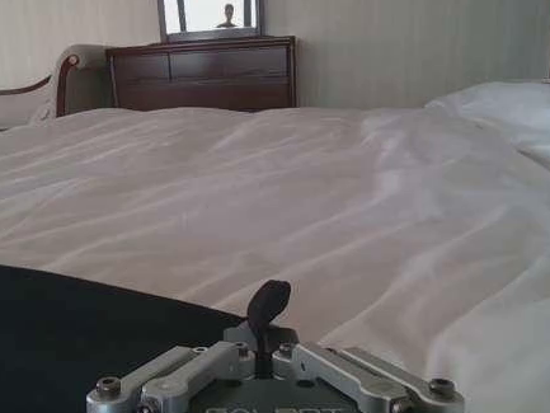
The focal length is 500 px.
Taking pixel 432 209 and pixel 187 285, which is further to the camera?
pixel 432 209

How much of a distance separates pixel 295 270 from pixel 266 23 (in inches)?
126.76

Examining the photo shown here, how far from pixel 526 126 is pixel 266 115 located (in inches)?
24.13

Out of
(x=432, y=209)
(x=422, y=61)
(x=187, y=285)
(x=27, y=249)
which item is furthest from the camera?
(x=422, y=61)

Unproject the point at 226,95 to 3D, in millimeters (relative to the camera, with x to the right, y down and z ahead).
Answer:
(-296, -668, 3020)

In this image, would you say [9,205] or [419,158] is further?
[419,158]

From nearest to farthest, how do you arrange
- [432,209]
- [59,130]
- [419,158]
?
1. [432,209]
2. [419,158]
3. [59,130]

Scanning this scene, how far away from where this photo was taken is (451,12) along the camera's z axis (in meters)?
3.25

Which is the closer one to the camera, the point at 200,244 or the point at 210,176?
the point at 200,244

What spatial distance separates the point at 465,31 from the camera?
3271 millimetres

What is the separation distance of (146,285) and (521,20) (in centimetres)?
349.8

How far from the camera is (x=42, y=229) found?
1.565 ft

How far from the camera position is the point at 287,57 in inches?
115.34

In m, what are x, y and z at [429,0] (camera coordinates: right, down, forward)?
(0.966, -1.292, 3.238)

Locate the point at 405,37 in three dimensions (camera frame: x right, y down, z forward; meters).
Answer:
(0.837, -1.088, 3.311)

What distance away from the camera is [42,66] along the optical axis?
356.4cm

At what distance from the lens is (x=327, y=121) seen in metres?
1.12

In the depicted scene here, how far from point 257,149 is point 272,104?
221.6 centimetres

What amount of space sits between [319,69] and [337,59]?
0.432 feet

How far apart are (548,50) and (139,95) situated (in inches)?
101.11

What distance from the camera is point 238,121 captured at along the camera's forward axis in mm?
1216

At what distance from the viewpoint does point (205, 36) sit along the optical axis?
3.38m

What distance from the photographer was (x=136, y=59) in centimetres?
300.4
